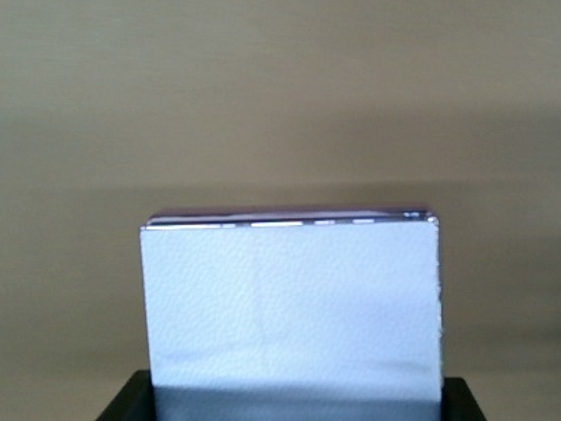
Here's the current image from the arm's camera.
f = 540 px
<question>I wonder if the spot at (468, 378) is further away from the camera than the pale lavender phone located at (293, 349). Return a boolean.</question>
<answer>true</answer>
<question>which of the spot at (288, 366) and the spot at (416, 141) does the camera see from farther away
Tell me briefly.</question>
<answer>Looks like the spot at (416, 141).</answer>
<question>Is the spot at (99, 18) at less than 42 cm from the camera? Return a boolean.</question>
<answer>true</answer>
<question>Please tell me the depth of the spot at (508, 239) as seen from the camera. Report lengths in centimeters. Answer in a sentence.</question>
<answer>I'd estimate 23.3 cm.</answer>
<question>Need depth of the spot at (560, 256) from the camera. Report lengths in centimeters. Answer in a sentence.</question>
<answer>Its depth is about 23.2 cm.</answer>
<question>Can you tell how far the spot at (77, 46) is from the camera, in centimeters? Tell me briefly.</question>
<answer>23.3 cm, roughly.</answer>
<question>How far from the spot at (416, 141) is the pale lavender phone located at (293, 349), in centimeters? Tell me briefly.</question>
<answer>Somewhere around 12.7 cm.</answer>
